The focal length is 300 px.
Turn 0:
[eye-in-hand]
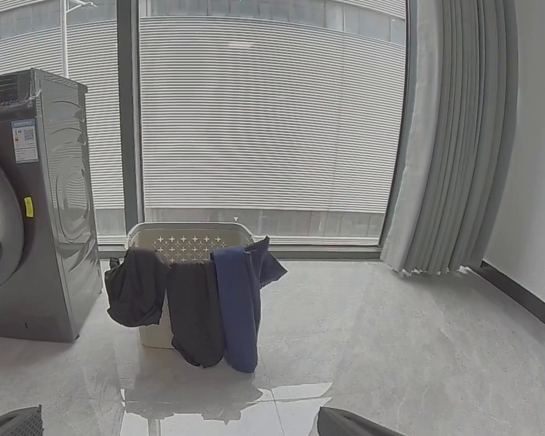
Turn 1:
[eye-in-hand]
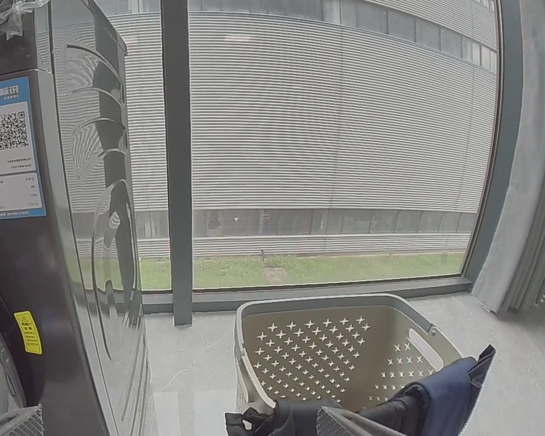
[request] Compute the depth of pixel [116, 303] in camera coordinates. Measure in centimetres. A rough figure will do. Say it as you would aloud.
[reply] thirty-six centimetres
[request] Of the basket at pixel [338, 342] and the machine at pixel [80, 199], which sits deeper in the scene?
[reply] the basket
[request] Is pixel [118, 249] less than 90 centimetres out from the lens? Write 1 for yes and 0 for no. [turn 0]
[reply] 0
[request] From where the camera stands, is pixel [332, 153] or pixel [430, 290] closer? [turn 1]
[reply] pixel [332, 153]
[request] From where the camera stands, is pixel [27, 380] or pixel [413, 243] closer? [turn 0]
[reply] pixel [27, 380]
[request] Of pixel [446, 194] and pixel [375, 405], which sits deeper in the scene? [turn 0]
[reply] pixel [446, 194]
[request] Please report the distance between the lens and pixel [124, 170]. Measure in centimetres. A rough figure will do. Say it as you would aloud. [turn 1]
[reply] forty-six centimetres
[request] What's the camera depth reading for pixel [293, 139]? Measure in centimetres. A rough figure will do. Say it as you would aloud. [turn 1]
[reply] one hundred six centimetres
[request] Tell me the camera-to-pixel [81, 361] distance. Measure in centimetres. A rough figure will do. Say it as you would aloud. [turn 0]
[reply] sixty-nine centimetres
